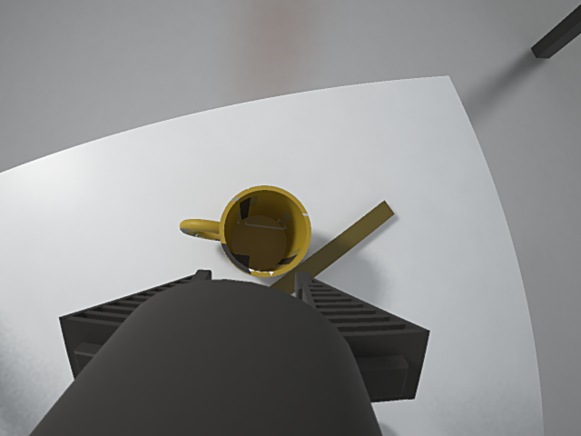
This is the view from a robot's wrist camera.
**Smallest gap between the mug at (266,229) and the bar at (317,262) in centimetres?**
About 1 cm.

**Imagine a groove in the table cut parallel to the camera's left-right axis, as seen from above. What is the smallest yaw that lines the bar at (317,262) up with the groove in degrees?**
About 36 degrees.

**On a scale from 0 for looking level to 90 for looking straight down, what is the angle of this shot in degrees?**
About 75 degrees.

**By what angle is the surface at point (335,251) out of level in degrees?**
About 0 degrees.

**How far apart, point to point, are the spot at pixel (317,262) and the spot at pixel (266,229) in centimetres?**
About 6 cm.

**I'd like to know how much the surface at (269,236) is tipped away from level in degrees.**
About 0 degrees.

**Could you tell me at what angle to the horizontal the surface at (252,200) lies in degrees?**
About 88 degrees.

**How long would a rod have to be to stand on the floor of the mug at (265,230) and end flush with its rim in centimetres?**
About 7 cm.

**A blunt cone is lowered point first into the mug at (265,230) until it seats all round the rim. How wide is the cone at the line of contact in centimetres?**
About 6 cm.

